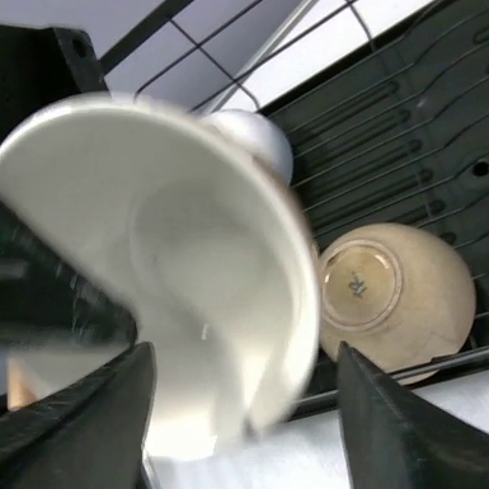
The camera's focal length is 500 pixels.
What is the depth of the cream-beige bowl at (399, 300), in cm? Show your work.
Real span ≈ 9.2 cm
Edges: (398, 225), (398, 368)
Apparent span = 368 - 225 = 143 px
Depth = focal length × real span / apparent span = 500 × 9.2 / 143 = 32.2 cm
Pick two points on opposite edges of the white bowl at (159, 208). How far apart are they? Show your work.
Real span ≈ 10.5 cm
Edges: (82, 96), (277, 420)
Apparent span = √((277 - 82)² + (420 - 96)²) = 378 px
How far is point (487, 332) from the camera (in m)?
0.36
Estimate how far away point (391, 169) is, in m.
0.42
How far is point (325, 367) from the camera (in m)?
0.42
